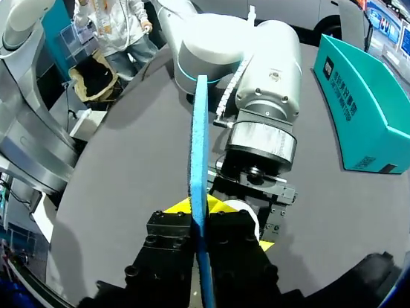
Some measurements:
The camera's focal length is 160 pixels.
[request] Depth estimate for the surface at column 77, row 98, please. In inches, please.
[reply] 32.1 in
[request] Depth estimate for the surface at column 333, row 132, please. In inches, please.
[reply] 10.6 in
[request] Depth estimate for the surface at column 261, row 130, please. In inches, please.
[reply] 4.7 in
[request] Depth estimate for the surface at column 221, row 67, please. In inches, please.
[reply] 8.4 in
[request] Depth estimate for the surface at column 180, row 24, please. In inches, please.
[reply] 9.6 in
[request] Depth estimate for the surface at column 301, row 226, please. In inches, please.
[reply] 7.9 in
